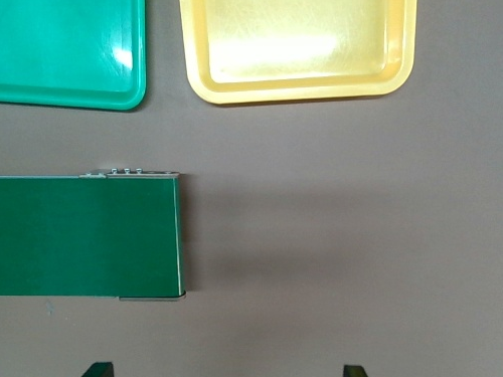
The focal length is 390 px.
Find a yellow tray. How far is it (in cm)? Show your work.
Position in the image: (257, 44)
Edge pixels: (185, 46), (413, 46)
Size in pixels = 413 - 185 = 228 px
Physical size: about 26.5 cm
Distance = focal length * physical size / size in pixels = 390 * 26.5 / 228 = 45.3 cm
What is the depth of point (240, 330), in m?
0.579
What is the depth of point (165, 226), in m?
0.466
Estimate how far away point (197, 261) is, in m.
0.548
